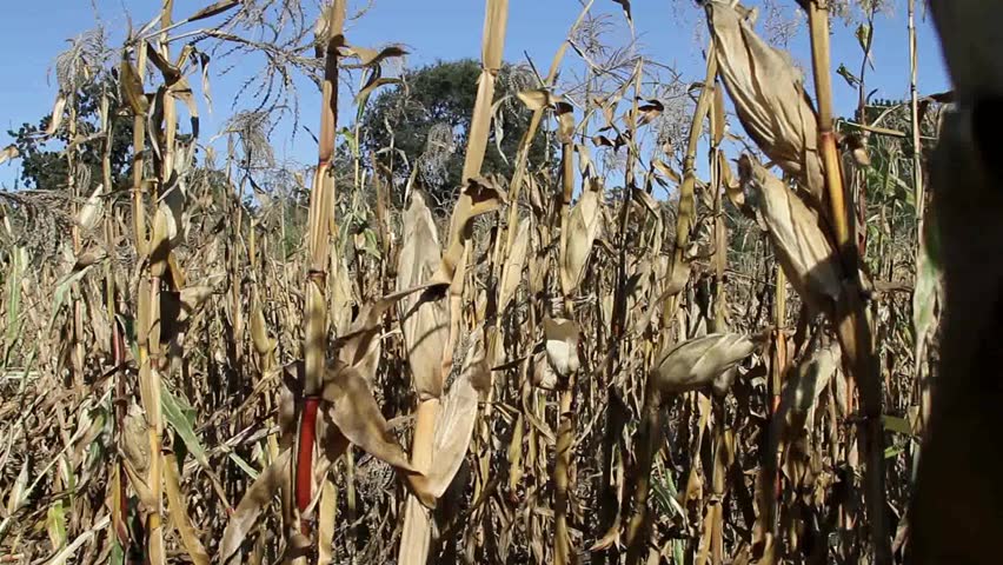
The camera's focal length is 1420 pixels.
| width (the corn husk @ [423, 307]) | 0.2 feet |
| the corn husk @ [423, 307] distance to camera | 5.9 feet |
| the corn husk @ [423, 307] tip-to-tip length | 0.9 feet |
